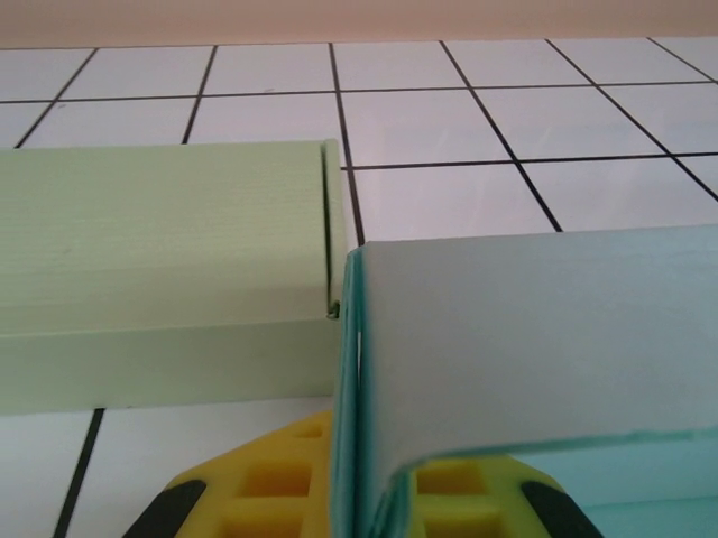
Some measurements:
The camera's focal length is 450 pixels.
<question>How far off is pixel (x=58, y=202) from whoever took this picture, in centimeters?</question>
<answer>Pixel (x=58, y=202) sits about 16.6 centimeters away.</answer>
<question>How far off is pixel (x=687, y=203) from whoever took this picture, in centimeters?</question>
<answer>Pixel (x=687, y=203) sits about 23.9 centimeters away.</answer>
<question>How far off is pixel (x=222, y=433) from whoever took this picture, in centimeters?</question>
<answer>Pixel (x=222, y=433) sits about 14.8 centimeters away.</answer>
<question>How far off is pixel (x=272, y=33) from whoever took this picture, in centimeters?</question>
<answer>Pixel (x=272, y=33) sits about 40.2 centimeters away.</answer>
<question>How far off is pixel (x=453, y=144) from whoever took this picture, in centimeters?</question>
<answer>Pixel (x=453, y=144) sits about 27.7 centimeters away.</answer>
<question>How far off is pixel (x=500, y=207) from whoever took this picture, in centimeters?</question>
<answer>Pixel (x=500, y=207) sits about 23.4 centimeters away.</answer>
